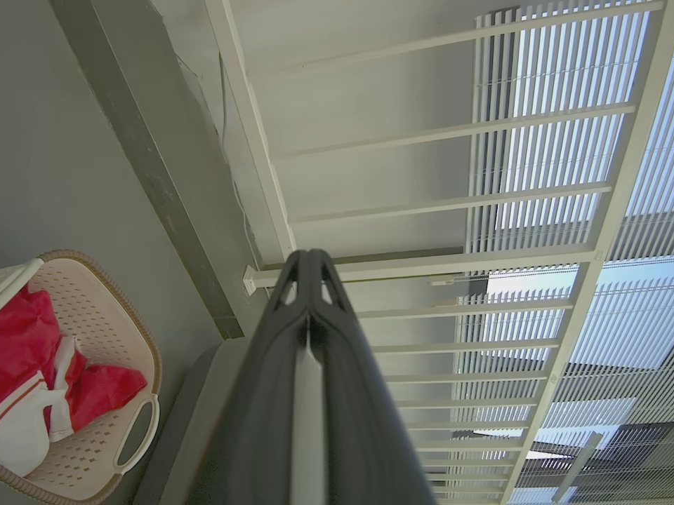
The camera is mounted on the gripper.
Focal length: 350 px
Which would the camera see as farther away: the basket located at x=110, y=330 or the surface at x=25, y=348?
The more distant is the basket located at x=110, y=330.
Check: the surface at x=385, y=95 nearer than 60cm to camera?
No
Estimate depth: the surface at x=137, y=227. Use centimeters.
68.1cm.
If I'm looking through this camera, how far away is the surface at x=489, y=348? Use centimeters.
About 126.1cm.
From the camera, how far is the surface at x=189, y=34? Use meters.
0.772m or so.
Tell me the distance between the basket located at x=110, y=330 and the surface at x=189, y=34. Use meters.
They're about 0.719m apart.
